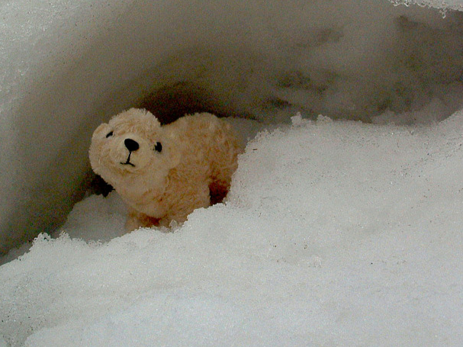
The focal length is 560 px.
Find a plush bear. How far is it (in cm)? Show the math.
Pixel: (165, 165)
Edge pixels: (90, 162), (237, 165)
Apparent size = √((237 − 90)² + (165 − 162)²) = 147 px
Real size ≈ 16.0 cm
Distance = focal length × real size / apparent size = 560 × 16.0 / 147 = 61.0 cm
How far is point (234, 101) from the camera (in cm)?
77.7
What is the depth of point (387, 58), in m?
0.70
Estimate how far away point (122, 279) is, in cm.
41.9
